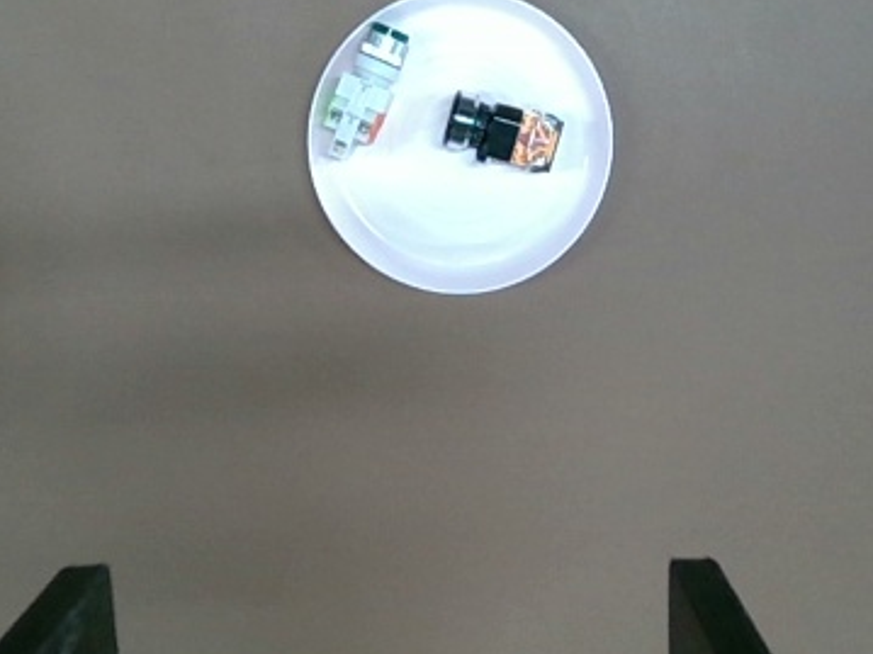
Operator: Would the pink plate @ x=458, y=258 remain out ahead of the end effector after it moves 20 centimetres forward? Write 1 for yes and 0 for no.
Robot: 1
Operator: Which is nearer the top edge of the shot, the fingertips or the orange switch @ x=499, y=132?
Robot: The orange switch @ x=499, y=132.
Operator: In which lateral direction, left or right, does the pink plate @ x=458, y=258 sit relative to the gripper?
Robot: Right.
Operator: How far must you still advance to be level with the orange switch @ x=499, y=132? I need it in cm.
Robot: 40.7 centimetres.
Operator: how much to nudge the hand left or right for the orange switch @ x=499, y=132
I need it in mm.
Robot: 42 millimetres right.
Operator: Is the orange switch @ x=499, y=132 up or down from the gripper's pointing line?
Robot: Up.
